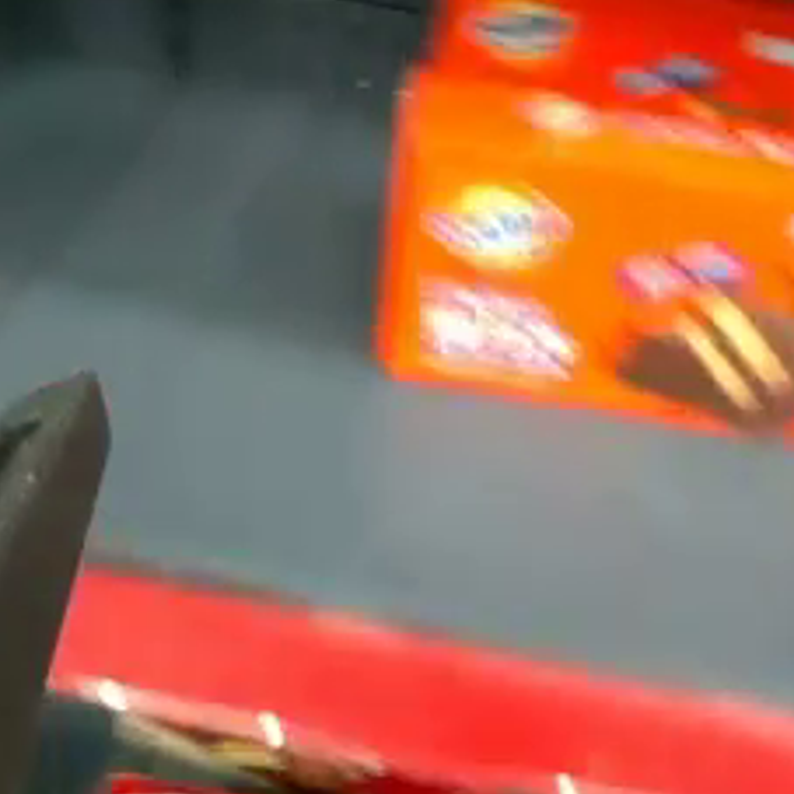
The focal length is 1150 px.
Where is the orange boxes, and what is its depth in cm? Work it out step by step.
Location: (669, 264)
Endpoints: (649, 413), (697, 119)
Size in the image = sqrt((697 - 649)^2 + (413 - 119)^2) = 298 px
Physical size: about 9.6 cm
Distance = focal length * physical size / size in the image = 1150 * 9.6 / 298 = 37.0 cm
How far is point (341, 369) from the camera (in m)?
0.389
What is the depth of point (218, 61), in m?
0.505
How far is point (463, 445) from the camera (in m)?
0.368
